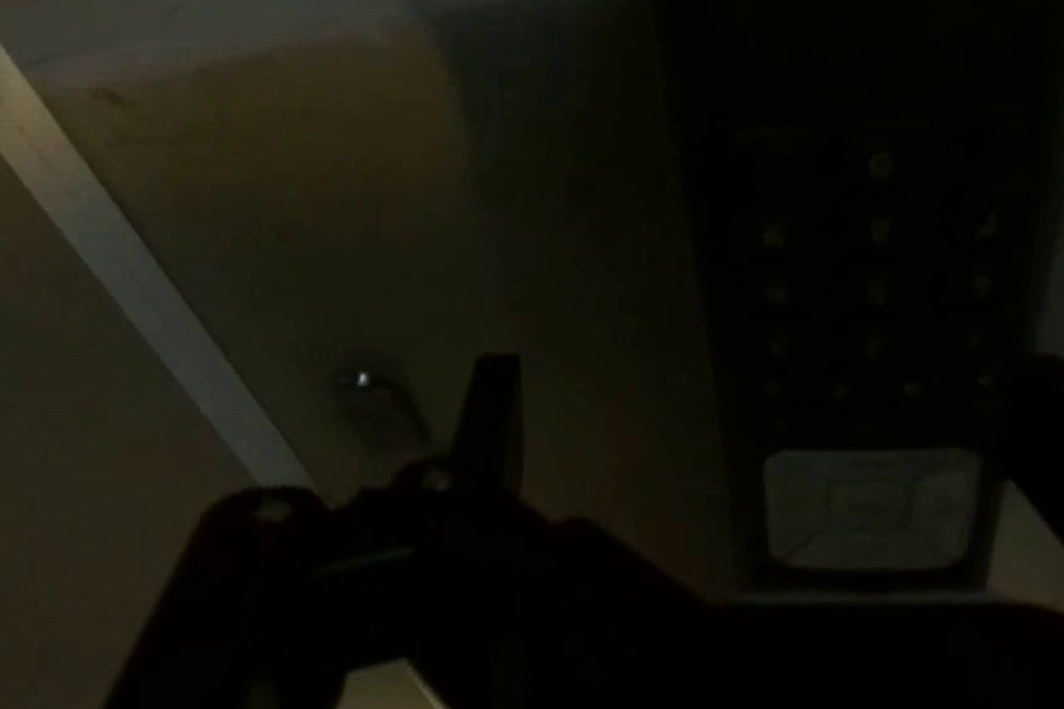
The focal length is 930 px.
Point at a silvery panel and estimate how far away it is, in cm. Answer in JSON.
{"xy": [870, 508], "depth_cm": 15.6}
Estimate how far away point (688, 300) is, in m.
0.160
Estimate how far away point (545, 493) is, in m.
0.202
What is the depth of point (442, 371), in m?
0.179
